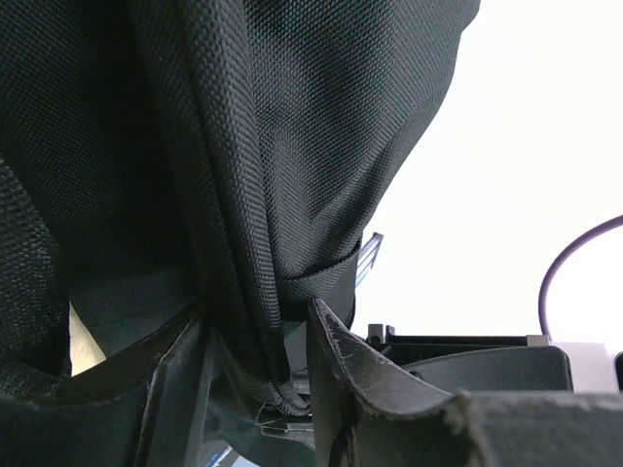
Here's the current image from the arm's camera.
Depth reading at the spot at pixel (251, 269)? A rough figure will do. 12 cm
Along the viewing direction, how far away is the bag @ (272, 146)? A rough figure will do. 11 cm
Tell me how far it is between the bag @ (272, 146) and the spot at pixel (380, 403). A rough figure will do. 7 cm
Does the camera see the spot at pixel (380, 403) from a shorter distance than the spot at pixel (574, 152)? yes
